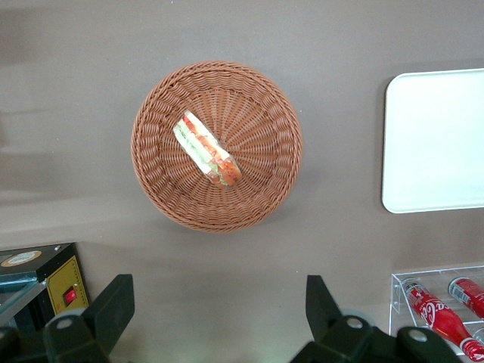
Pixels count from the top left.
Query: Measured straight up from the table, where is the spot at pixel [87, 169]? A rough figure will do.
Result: 0 cm.
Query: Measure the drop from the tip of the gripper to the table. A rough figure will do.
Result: 41 cm.
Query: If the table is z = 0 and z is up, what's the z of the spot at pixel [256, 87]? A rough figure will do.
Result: 4 cm.
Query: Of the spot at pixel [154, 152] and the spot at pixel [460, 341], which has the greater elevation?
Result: The spot at pixel [460, 341].
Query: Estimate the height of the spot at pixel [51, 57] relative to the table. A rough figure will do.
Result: 0 cm.
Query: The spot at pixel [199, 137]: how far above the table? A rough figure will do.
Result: 8 cm.
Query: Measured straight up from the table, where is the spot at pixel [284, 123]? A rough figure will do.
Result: 4 cm.
